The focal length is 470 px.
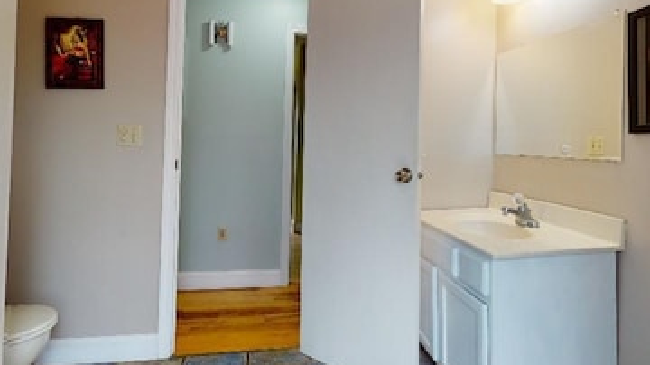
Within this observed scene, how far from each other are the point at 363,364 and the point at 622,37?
1.75 metres

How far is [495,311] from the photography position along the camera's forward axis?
1.74 m

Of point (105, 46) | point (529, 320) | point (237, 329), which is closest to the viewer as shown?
point (529, 320)

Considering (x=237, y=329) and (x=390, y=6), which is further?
(x=237, y=329)

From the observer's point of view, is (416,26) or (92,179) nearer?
(416,26)

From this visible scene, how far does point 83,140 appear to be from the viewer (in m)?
2.32

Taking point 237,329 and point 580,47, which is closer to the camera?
point 580,47

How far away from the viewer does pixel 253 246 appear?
356 cm

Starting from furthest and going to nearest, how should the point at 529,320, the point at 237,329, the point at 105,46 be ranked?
1. the point at 237,329
2. the point at 105,46
3. the point at 529,320

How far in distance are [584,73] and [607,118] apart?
234 millimetres

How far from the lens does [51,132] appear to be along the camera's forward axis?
2.28m

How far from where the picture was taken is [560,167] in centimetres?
212

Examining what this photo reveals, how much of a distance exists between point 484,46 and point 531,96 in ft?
1.59

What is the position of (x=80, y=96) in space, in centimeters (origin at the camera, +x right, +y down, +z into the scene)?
(-120, -43, 230)

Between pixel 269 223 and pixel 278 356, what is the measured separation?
4.09 ft

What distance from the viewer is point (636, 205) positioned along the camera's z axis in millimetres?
1737

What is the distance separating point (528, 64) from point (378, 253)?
47.5 inches

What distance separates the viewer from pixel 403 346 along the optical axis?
209 cm

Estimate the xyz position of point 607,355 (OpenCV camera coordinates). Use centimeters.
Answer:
(108, 65, 186)

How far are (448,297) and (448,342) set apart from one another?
0.19m

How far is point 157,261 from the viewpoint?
2.45 m

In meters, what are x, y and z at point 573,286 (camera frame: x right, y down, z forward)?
(0.93, 0.38, 1.80)

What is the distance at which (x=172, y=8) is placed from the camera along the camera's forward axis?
7.65 feet
